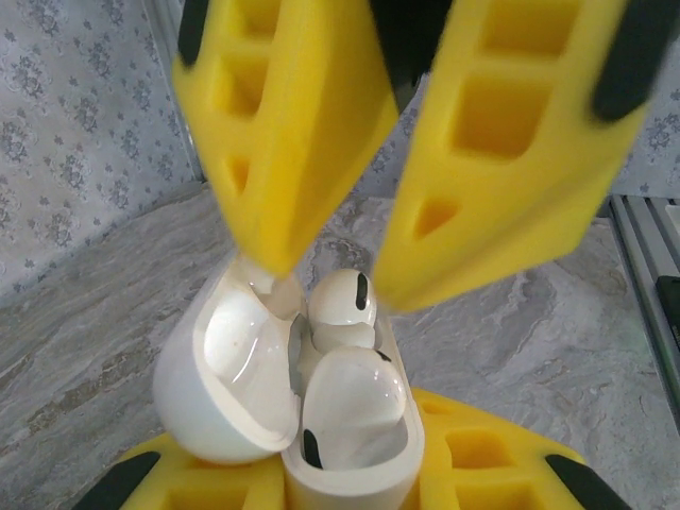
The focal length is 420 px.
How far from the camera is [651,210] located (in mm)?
579

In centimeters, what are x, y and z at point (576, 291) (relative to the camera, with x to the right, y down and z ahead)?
(26.2, 4.0, 45.5)

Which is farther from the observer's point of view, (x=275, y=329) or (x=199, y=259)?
(x=199, y=259)

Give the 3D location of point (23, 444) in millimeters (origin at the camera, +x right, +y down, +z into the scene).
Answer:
(-261, 157, 343)

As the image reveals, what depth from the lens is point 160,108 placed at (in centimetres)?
74.8

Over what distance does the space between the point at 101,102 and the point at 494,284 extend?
24.58 inches

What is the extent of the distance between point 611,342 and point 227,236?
483mm

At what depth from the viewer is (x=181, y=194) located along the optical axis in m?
0.750

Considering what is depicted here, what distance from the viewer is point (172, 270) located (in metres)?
0.541

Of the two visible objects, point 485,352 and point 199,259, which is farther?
point 199,259

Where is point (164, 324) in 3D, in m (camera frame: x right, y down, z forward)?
(-0.190, 0.076, 0.455)

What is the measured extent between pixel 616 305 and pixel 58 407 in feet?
1.816

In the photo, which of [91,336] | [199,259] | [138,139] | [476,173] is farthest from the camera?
[138,139]

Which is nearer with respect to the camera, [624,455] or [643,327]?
[624,455]

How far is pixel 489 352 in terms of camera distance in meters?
0.393

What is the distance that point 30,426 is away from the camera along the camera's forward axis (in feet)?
1.172

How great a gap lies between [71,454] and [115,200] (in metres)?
0.451

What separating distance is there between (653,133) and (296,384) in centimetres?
67.3

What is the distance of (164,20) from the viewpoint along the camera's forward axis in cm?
70.1

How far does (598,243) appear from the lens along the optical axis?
0.527m

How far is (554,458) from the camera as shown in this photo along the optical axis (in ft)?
0.201

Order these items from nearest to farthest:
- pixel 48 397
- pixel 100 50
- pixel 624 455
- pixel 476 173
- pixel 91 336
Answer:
pixel 476 173 → pixel 624 455 → pixel 48 397 → pixel 91 336 → pixel 100 50

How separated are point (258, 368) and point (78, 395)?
410 millimetres
